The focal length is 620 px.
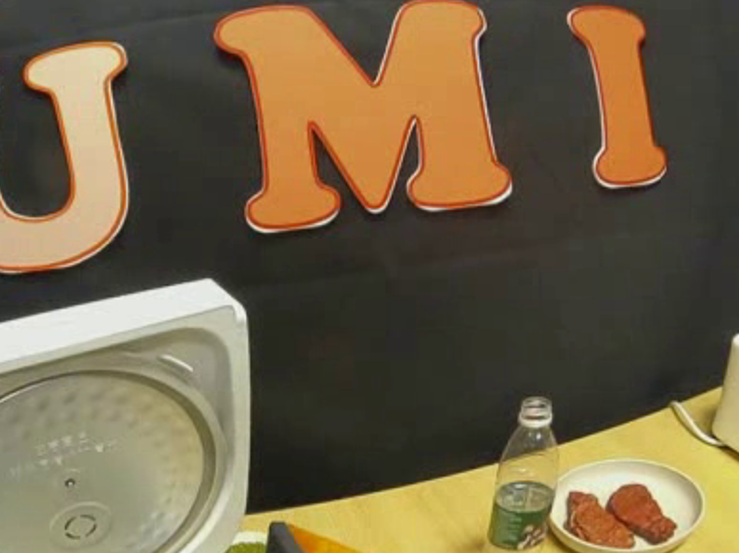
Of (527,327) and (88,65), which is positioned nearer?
(88,65)

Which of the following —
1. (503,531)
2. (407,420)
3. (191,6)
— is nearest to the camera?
(503,531)

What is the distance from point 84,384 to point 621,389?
30.76 inches

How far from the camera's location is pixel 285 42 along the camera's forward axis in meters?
0.655

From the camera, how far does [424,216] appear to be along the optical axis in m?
0.711

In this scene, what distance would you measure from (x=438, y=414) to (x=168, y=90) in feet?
1.813

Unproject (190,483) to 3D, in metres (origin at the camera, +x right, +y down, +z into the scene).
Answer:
(-0.105, 0.150, 0.353)

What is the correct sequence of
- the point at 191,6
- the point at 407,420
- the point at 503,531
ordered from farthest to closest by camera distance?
the point at 407,420, the point at 191,6, the point at 503,531

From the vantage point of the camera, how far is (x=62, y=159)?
0.653 m

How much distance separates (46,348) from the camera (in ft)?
0.840

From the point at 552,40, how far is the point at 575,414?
0.550m

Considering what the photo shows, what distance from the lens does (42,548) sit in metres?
0.304

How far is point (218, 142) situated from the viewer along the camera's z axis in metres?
0.669

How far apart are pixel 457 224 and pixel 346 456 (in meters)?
0.347

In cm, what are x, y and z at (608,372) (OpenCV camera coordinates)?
(35.8, 14.4, 82.8)

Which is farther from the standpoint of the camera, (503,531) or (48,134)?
(48,134)

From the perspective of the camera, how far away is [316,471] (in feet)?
2.432

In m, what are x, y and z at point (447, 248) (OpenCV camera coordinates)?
(0.095, -0.036, 0.723)

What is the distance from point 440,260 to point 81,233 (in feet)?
1.432

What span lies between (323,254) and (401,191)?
0.412 feet

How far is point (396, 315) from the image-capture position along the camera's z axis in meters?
0.724

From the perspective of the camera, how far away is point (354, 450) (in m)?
0.745
